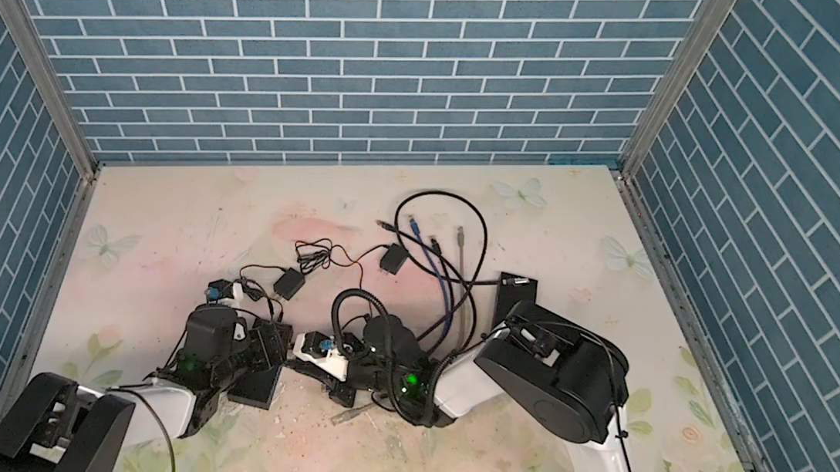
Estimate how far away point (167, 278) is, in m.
1.055
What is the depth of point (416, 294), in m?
1.032
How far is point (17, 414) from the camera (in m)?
0.478
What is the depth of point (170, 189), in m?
1.211
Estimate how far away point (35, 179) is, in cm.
107.8
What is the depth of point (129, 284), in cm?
104.6
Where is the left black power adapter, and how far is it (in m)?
(291, 282), 1.030 m
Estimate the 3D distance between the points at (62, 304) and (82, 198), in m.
0.304
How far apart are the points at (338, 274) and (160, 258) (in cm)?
34.1
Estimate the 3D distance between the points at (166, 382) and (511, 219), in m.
0.767
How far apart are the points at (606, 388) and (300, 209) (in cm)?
72.7
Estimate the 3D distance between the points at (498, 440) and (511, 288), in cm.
26.4
